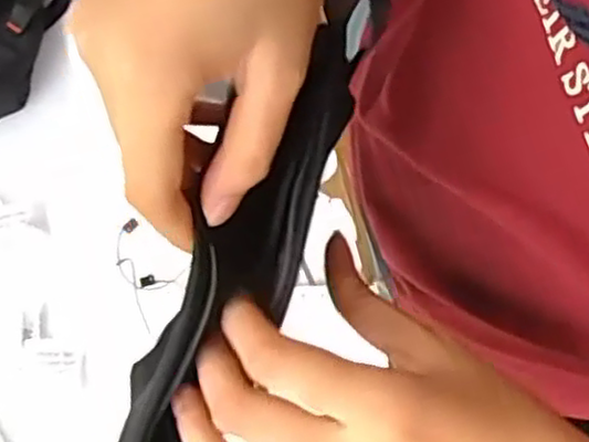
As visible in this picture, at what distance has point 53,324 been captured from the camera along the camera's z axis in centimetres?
52.2

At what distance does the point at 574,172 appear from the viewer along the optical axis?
26.7cm

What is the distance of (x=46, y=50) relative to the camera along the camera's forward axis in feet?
1.775

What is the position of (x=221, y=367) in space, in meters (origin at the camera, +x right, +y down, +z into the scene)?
(-0.025, 0.048, 0.258)

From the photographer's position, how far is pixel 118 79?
0.209m

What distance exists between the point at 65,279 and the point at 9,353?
2.40 inches

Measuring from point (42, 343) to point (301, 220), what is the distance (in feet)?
1.032

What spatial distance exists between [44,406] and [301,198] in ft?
1.083

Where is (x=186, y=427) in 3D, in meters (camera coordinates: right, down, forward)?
(-0.037, 0.070, 0.267)

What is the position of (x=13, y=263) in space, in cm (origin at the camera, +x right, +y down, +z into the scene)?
(-19.5, 2.8, 52.6)

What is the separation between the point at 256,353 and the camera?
0.246 metres

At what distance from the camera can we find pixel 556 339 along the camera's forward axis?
31.5cm

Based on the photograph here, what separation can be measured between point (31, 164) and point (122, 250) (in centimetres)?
9.2

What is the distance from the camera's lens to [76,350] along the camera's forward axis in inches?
20.54

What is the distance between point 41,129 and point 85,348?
0.526ft

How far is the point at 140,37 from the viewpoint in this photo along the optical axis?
0.676 feet

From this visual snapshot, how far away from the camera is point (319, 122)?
0.264 m
